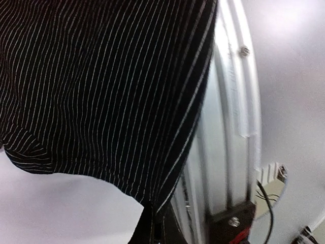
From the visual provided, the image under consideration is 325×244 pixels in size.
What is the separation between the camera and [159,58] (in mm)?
125

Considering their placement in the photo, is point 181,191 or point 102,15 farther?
point 181,191

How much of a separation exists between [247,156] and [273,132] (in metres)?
0.044

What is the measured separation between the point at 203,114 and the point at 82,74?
0.112 metres

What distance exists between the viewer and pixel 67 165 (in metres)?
0.148

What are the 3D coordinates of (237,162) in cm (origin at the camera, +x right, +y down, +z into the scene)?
(8.7, 4.8, 17.2)

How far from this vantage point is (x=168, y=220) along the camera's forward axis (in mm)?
69

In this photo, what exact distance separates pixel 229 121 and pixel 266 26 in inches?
4.52

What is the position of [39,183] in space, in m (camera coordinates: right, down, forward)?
(-0.127, 0.069, 0.148)

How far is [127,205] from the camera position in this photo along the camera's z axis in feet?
0.562

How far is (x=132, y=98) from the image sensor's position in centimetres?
13.3

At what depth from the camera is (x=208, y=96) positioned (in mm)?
150

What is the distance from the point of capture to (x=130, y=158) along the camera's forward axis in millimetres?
139

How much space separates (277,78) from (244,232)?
8.48 inches

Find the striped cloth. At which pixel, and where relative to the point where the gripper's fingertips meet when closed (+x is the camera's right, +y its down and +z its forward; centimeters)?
(102, 76), offset (-4.5, -8.7, 4.0)

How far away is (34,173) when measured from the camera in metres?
0.145

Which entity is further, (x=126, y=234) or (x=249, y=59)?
(x=126, y=234)
